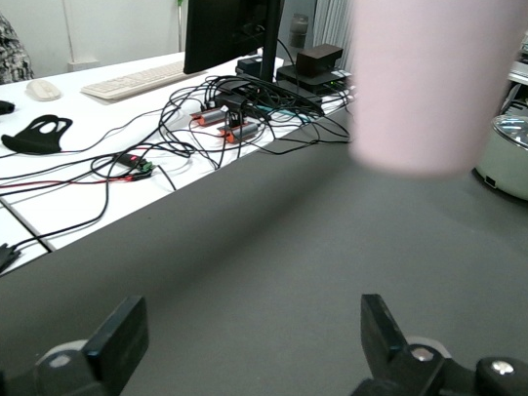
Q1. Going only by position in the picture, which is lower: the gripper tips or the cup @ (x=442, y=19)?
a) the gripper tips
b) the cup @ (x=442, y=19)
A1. a

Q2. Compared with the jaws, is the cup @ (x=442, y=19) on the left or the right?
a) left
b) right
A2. b

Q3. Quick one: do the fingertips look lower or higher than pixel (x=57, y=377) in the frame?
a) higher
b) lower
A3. a

